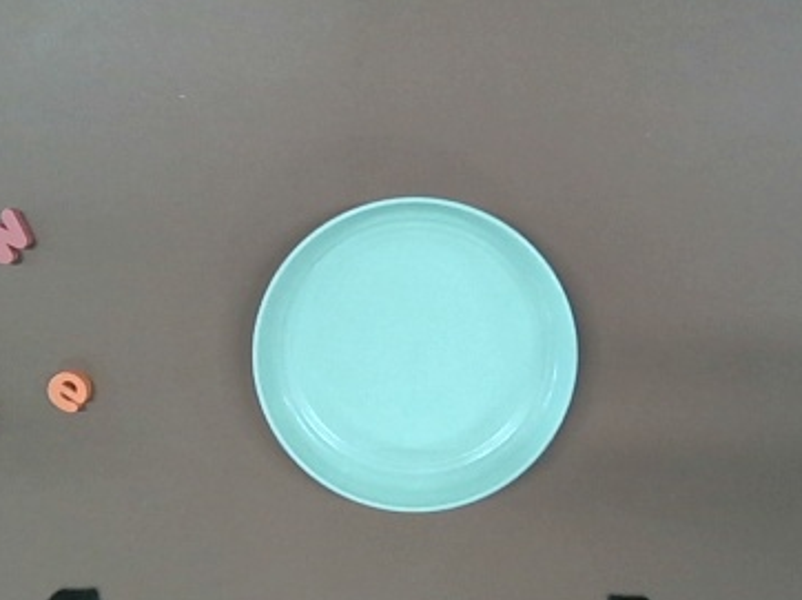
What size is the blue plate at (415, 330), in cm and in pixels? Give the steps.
True size: about 19.8 cm
Edges: (253, 354), (577, 354)
Size in the image = 577 - 253 = 324 px
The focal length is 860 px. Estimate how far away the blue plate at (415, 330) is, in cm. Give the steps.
Distance from the camera = focal length * true size / size in the image = 860 * 19.8 / 324 = 52.6 cm
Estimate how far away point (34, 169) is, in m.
0.53
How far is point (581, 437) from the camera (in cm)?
55.8
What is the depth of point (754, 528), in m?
0.57
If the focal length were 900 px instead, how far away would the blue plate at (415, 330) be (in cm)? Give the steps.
Distance from the camera = focal length * true size / size in the image = 900 * 19.8 / 324 = 55.0 cm
